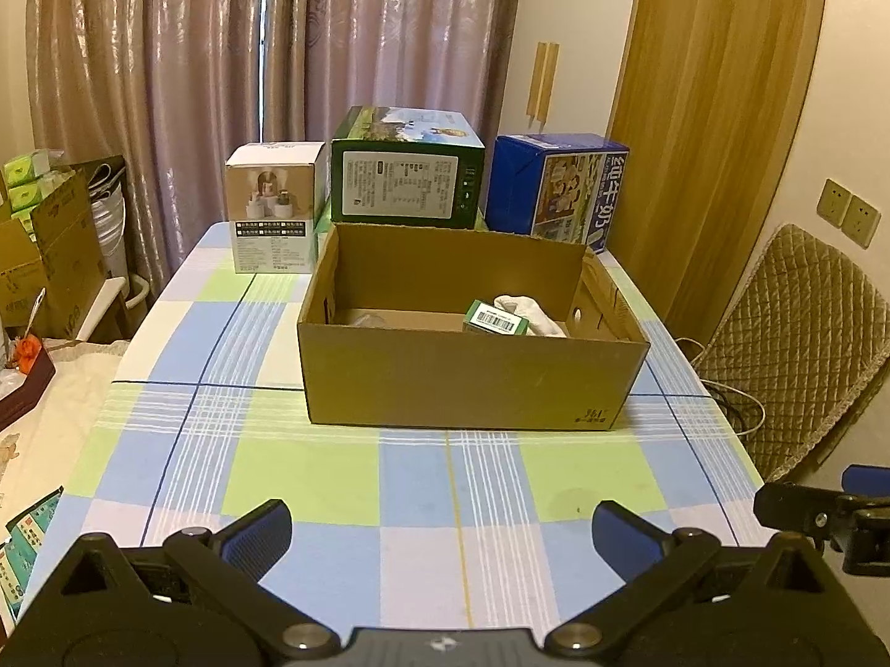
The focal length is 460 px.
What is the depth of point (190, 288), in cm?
62.9
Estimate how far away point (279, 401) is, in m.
0.491
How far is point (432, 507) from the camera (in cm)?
41.7
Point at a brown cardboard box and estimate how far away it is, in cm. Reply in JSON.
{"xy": [418, 372], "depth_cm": 42.7}
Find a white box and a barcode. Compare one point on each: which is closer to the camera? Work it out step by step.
White box: pixel (274, 182), depth ≈ 57.2 cm
Barcode: pixel (491, 318), depth ≈ 42.4 cm
Comparison: 42.4 < 57.2
Closer: barcode
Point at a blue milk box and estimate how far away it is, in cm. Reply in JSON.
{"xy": [552, 185], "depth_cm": 62.4}
